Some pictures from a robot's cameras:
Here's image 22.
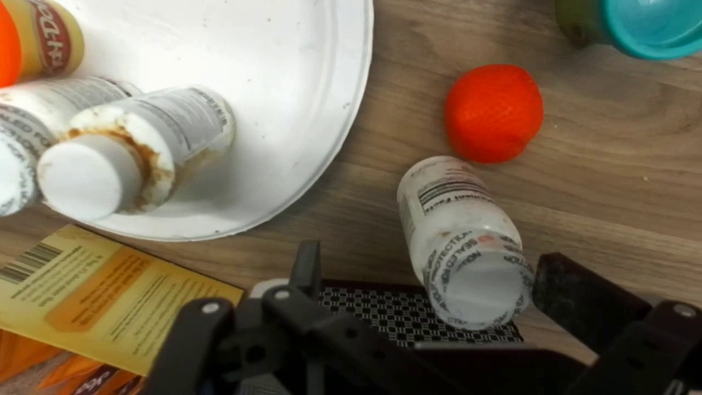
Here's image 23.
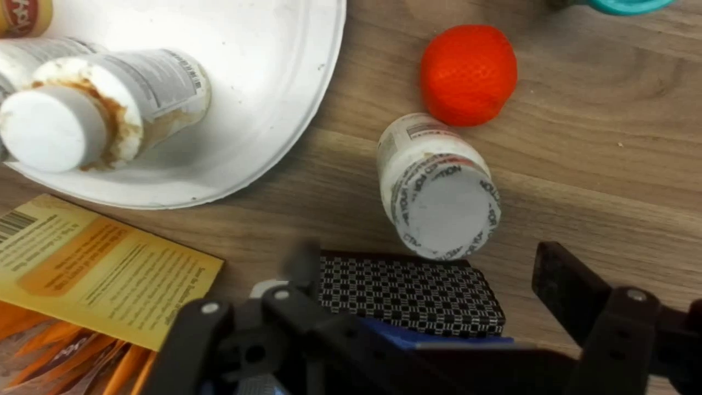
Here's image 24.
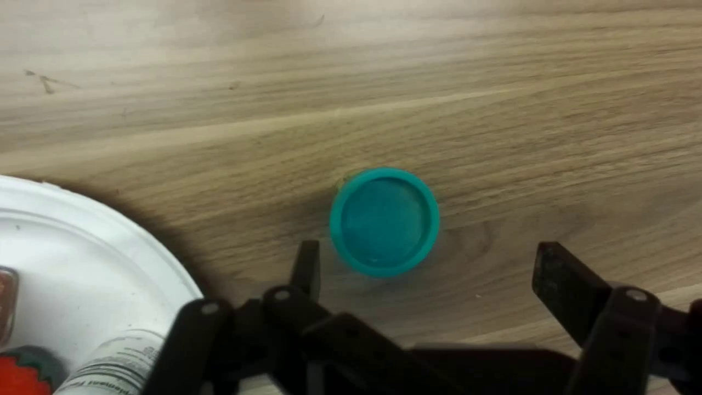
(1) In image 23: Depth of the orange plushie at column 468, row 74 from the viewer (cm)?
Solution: Roughly 16.8 cm.
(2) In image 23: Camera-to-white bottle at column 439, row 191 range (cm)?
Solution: Roughly 13.8 cm.
